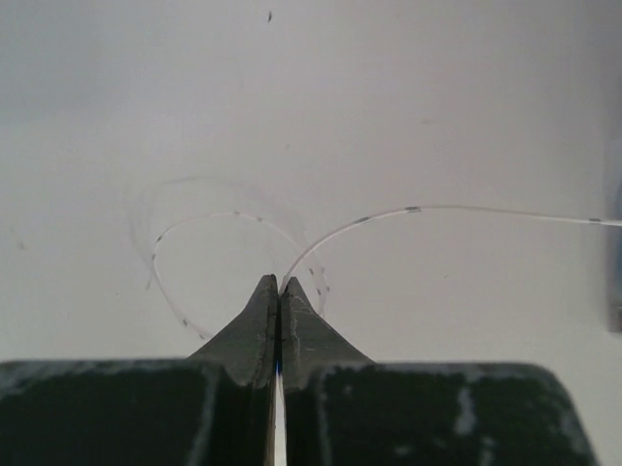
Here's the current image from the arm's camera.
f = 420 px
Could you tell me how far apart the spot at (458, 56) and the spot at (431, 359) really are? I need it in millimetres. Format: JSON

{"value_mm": 224}

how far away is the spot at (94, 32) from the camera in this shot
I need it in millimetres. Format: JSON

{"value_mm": 234}

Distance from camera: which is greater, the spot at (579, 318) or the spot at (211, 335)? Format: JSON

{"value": "spot at (579, 318)"}

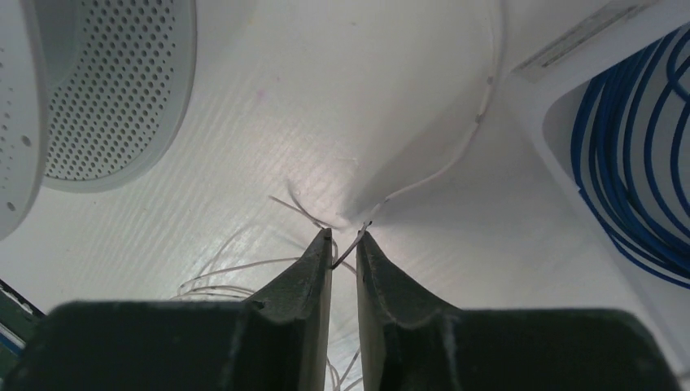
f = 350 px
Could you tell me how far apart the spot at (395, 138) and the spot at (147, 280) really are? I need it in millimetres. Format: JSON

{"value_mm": 178}

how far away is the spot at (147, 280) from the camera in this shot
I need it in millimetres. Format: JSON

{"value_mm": 215}

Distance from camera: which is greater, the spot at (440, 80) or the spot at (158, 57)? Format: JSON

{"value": "spot at (158, 57)"}

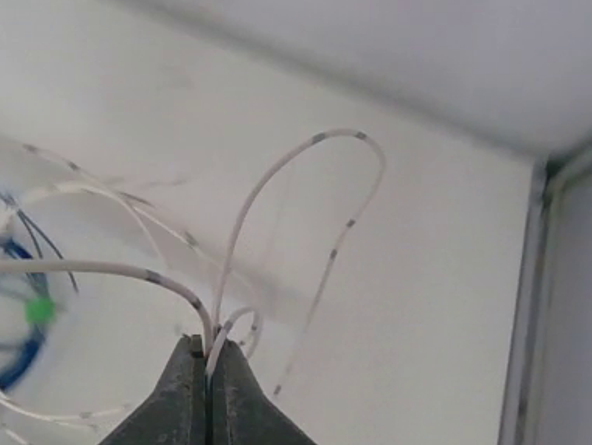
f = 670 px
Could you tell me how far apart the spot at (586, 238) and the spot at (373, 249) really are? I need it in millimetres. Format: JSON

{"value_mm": 209}

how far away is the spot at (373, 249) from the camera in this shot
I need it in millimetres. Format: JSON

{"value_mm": 579}

